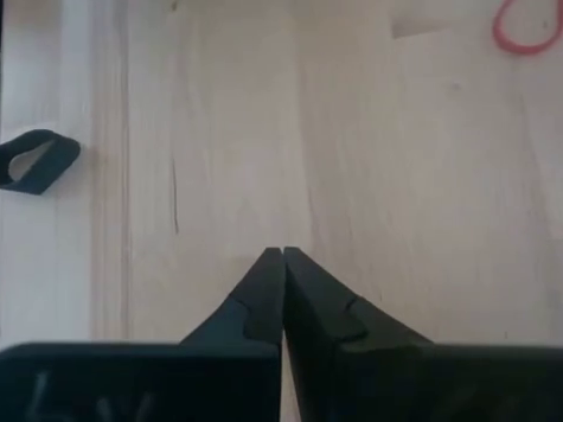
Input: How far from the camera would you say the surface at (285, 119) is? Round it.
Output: 19 cm.
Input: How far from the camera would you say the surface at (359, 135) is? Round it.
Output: 18 cm.
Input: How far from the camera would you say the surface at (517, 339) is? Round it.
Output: 16 cm.
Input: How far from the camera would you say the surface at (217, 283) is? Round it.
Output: 18 cm.
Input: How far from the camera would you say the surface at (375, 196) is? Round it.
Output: 18 cm.
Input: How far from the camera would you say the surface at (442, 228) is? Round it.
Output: 17 cm.
